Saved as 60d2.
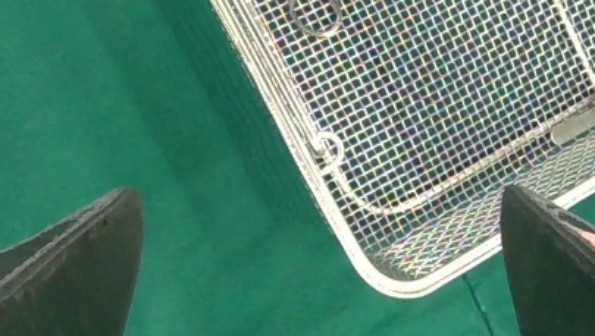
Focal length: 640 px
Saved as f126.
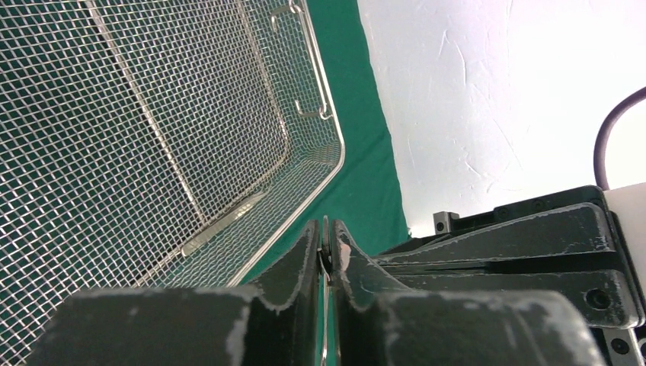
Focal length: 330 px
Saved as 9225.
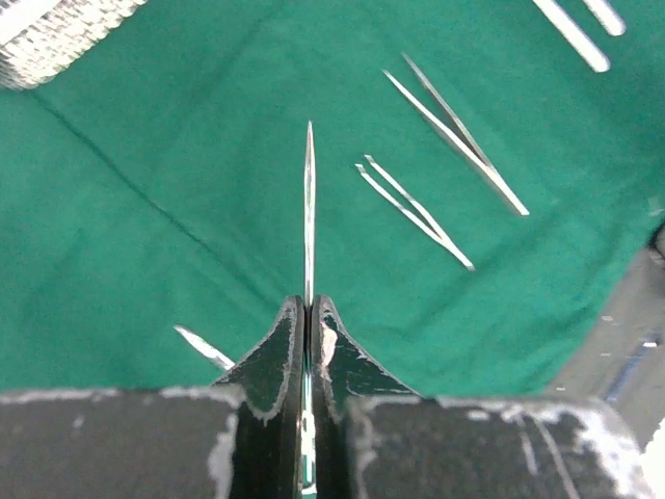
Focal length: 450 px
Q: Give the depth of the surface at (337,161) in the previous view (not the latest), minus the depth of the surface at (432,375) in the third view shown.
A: 9.9 cm
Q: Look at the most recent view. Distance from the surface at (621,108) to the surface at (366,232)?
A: Roughly 21.9 cm
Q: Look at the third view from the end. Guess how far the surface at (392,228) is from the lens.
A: Roughly 33.5 cm
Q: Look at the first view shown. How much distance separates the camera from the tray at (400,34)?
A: Roughly 32.8 cm
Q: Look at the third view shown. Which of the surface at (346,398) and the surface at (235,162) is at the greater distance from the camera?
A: The surface at (235,162)
